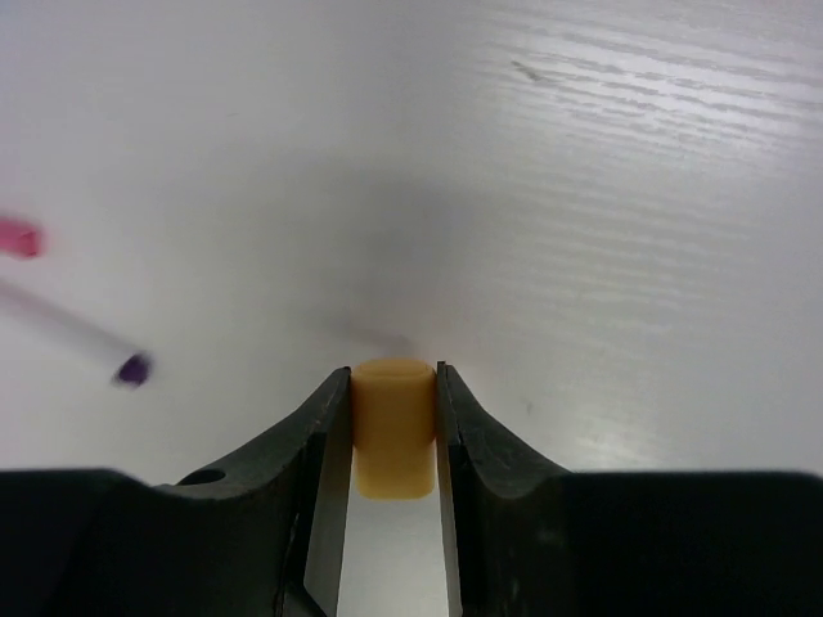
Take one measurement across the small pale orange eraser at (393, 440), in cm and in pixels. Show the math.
Real size: about 3.9 cm
Opposite edges: (393, 359), (393, 499)
Size in pixels = 499 - 359 = 140 px
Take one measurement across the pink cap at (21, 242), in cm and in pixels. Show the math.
Real size: about 1.4 cm
Opposite edges: (21, 220), (21, 257)
Size in pixels = 257 - 220 = 37 px
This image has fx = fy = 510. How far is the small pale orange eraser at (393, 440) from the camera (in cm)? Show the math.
Distance from the camera = focal length * real size / size in pixels = 510 * 3.9 / 140 = 14.2 cm
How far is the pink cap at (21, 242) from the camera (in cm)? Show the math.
Distance from the camera = focal length * real size / size in pixels = 510 * 1.4 / 37 = 19.3 cm
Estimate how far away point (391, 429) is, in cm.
13.5
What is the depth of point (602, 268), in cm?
16.6
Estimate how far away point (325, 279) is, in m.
0.18
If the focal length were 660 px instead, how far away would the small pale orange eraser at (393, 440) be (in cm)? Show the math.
Distance from the camera = focal length * real size / size in pixels = 660 * 3.9 / 140 = 18.4 cm
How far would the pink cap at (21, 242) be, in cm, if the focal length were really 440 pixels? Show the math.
Distance from the camera = focal length * real size / size in pixels = 440 * 1.4 / 37 = 16.6 cm
